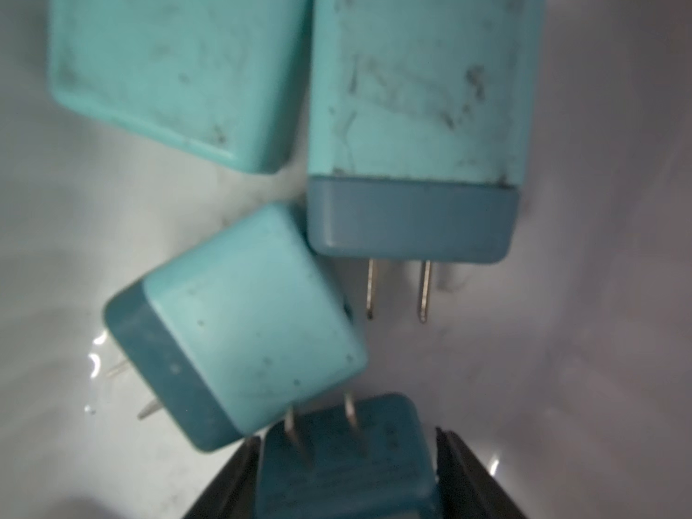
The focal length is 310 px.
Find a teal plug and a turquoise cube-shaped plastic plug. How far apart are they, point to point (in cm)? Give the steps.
Teal plug: at (425, 65), depth ≈ 5.4 cm
Turquoise cube-shaped plastic plug: at (188, 69), depth ≈ 5.8 cm
Difference in the image plane ≈ 4.3 cm
Depth difference = 5.8 - 5.4 = 0.4 cm
Total distance = √(difference in the image plane² + depth difference²) = √(4.3² + 0.4²) = 4.3 cm
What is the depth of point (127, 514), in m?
0.114
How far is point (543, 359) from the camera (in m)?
0.101
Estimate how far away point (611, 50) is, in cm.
7.7
